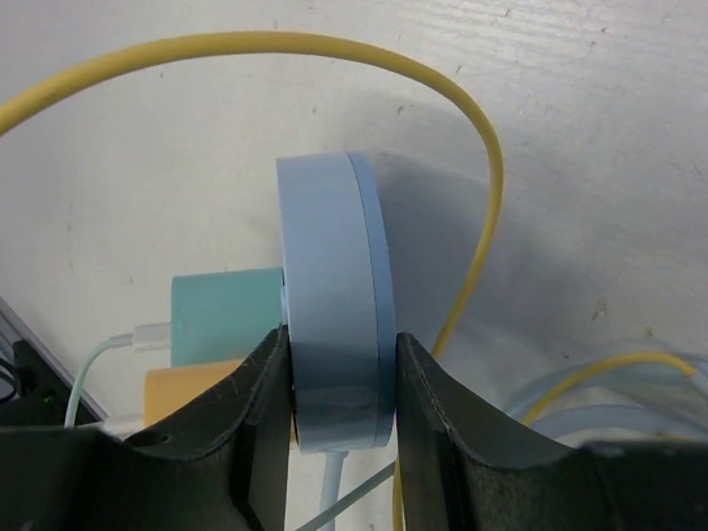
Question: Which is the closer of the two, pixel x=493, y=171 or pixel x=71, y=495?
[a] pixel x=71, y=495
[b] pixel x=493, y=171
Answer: a

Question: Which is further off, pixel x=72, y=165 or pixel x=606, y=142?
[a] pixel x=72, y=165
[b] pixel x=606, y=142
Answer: a

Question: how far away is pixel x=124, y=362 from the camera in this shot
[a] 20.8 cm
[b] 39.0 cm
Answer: b

